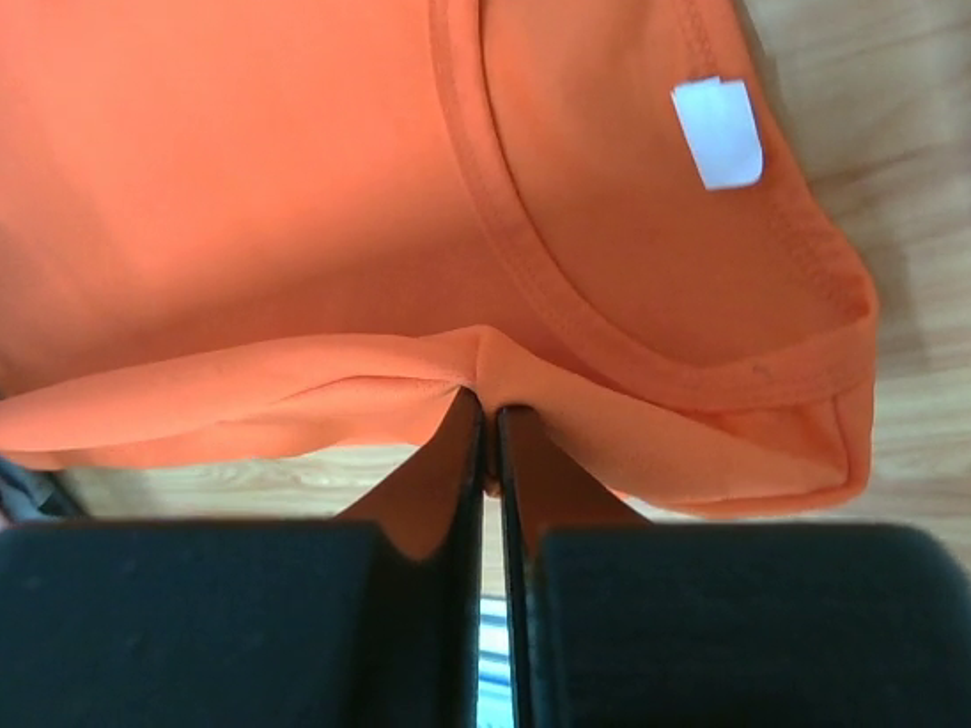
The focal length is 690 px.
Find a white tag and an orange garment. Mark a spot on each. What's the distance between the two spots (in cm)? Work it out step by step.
White tag: pixel (713, 108), depth ≈ 16.5 cm
Orange garment: pixel (312, 156), depth ≈ 23.8 cm
Gap in the image plane ≈ 11.6 cm
Depth gap = 23.8 − 16.5 = 7.3 cm
Straight-line distance = √(gap in the image plane² + depth gap²) = √(11.6² + 7.3²) = 13.7 cm
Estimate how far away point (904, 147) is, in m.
0.15
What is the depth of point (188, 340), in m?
0.34
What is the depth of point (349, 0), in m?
0.20
